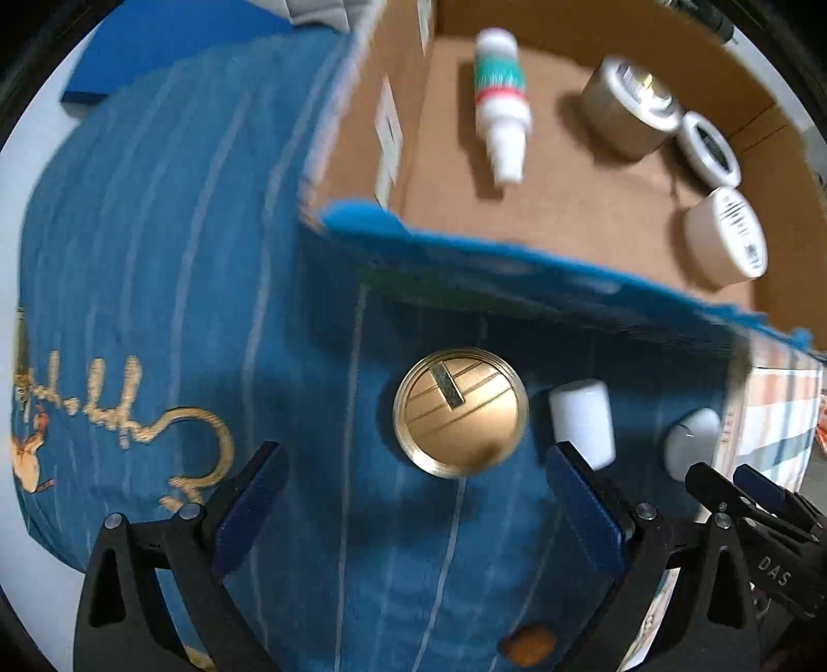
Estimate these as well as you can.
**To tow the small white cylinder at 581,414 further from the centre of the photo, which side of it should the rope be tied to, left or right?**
right

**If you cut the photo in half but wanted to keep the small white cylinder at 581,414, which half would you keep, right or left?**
right

